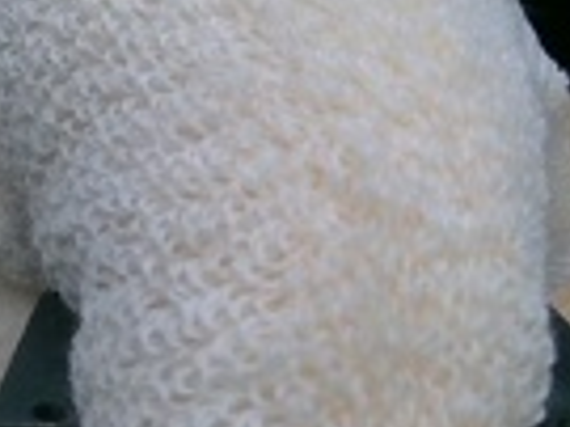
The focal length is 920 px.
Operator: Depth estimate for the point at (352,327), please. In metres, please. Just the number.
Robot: 0.07
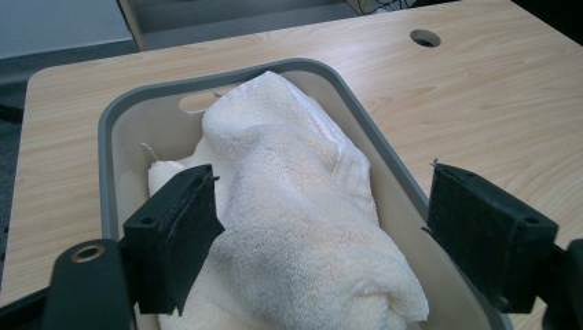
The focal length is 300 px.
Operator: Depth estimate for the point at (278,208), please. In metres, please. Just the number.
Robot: 0.15
